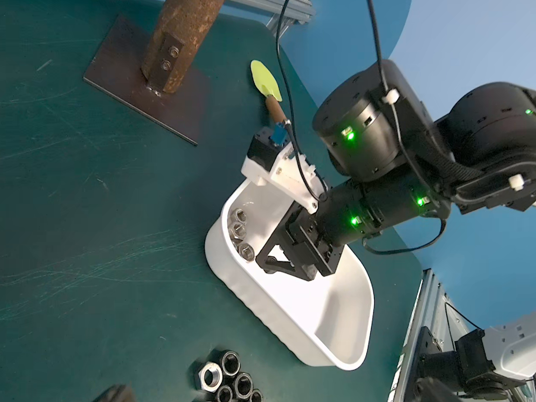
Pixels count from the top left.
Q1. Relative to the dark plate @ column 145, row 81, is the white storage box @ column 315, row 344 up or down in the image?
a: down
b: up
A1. a

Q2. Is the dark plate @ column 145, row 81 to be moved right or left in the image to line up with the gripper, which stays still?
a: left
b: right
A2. b

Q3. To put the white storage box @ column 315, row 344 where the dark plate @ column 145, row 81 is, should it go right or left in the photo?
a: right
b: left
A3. b

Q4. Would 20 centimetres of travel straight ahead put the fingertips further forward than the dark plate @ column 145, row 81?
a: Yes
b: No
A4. b

